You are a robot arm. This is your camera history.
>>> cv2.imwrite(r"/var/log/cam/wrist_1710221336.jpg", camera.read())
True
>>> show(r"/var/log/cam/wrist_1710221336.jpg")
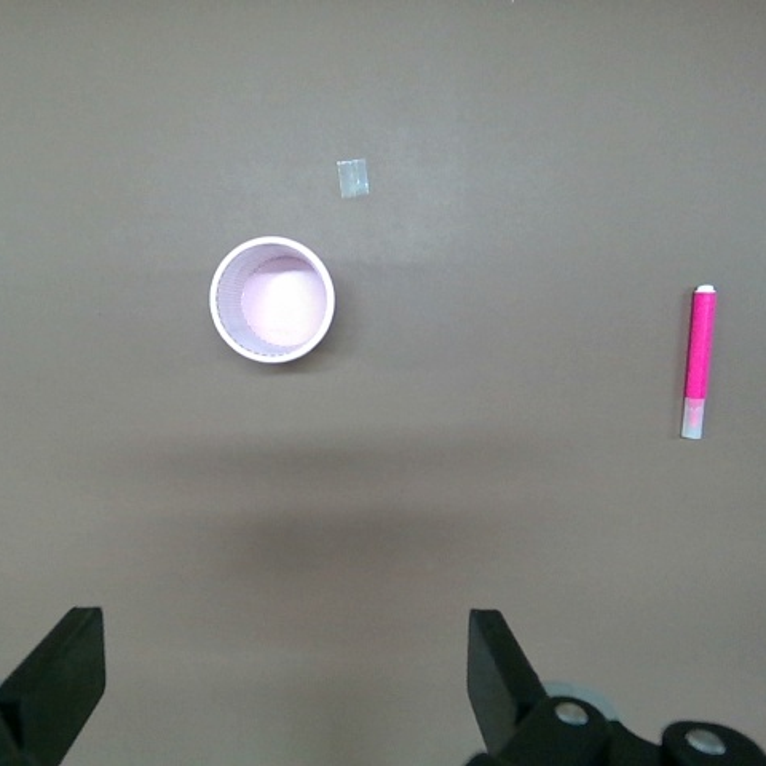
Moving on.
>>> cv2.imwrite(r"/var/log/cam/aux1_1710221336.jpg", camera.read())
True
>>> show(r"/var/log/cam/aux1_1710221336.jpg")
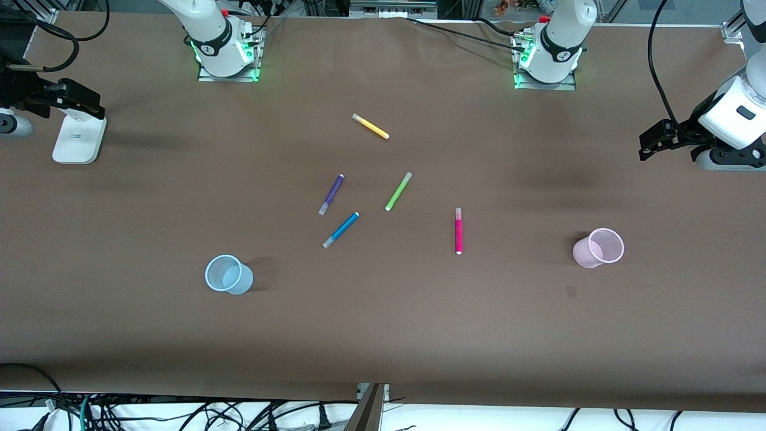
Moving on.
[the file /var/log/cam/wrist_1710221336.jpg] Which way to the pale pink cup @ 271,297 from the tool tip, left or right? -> left
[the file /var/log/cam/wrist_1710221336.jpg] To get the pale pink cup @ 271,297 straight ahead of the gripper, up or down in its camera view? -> up
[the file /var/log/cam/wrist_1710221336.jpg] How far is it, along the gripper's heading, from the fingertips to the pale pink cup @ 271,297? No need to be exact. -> 38 centimetres
